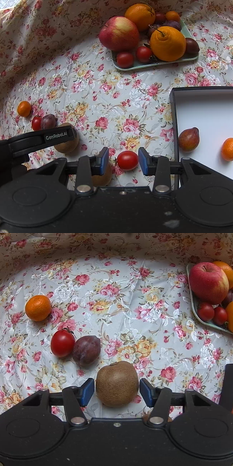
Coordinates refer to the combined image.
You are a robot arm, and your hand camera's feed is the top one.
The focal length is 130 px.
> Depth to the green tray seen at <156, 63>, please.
Around 23.9 cm.
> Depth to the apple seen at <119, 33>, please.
Around 20.3 cm.
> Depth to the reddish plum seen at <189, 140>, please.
Around 18.5 cm.
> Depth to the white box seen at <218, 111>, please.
Around 20.2 cm.
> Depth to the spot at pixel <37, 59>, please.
Around 33.7 cm.
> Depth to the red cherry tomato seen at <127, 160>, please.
Around 20.9 cm.
